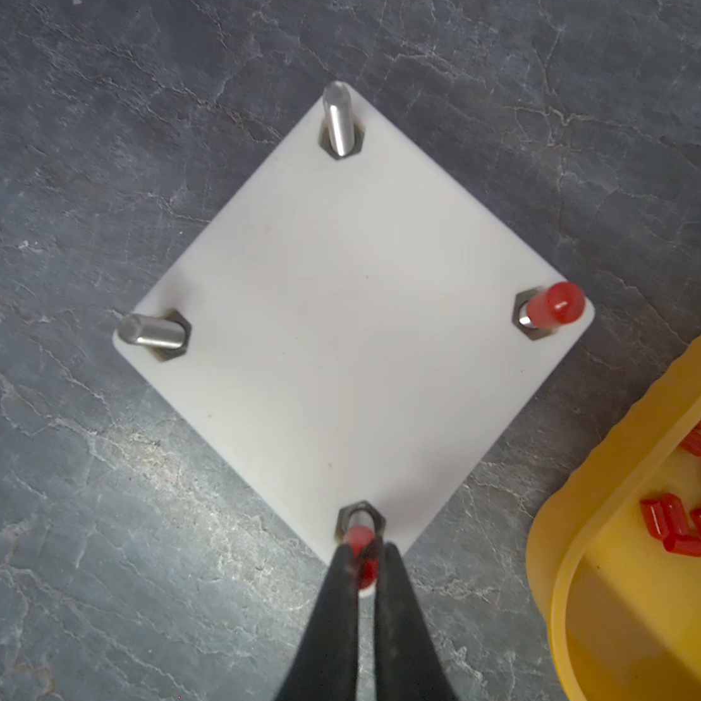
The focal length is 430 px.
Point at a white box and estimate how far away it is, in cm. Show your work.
Position in the image: (342, 330)
Edges: (234, 470), (473, 197)
Span in pixels = sqrt((473 - 234)^2 + (470 - 197)^2) = 363 px
Physical span: about 10.8 cm
Depth = focal length * physical span / span in pixels = 430 * 10.8 / 363 = 12.8 cm
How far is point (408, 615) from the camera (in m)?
0.072
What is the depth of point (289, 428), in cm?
12.9
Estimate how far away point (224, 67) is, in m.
0.255
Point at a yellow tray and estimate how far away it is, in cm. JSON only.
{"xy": [560, 552], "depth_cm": 17.0}
